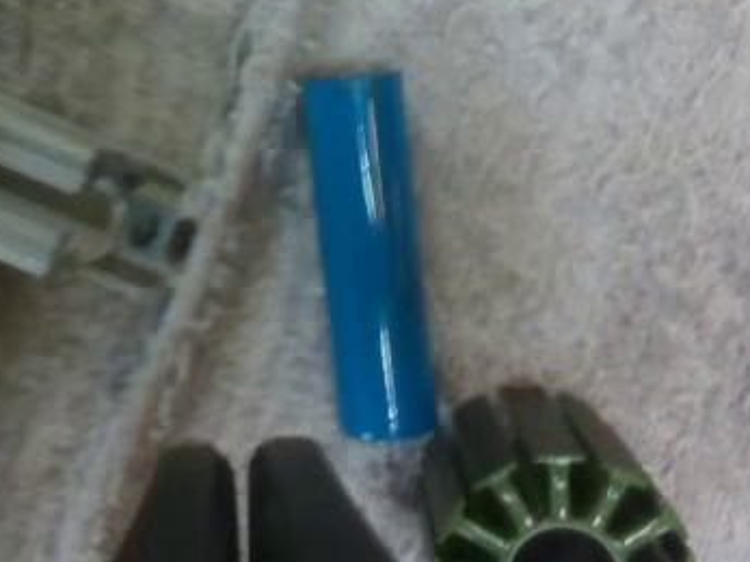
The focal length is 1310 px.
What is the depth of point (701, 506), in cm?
24.2
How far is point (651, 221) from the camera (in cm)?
23.9
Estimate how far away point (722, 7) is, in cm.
23.6
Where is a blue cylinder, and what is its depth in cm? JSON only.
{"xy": [368, 251], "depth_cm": 23.0}
